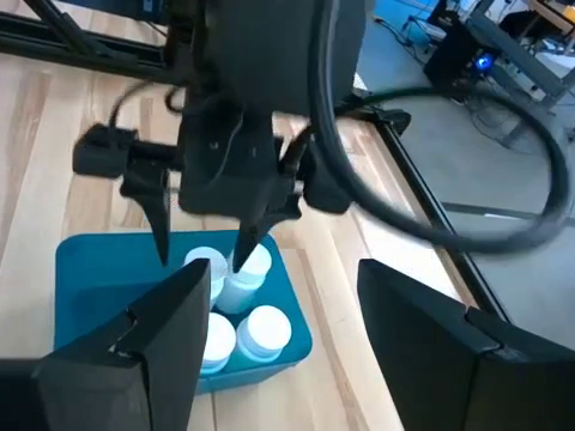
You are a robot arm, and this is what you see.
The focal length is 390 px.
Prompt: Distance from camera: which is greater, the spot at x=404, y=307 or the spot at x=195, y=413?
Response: the spot at x=195, y=413

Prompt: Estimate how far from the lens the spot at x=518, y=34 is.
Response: approx. 133.7 inches

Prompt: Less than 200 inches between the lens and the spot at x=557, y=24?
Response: yep

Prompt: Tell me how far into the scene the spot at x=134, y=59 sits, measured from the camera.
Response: approx. 21.8 inches

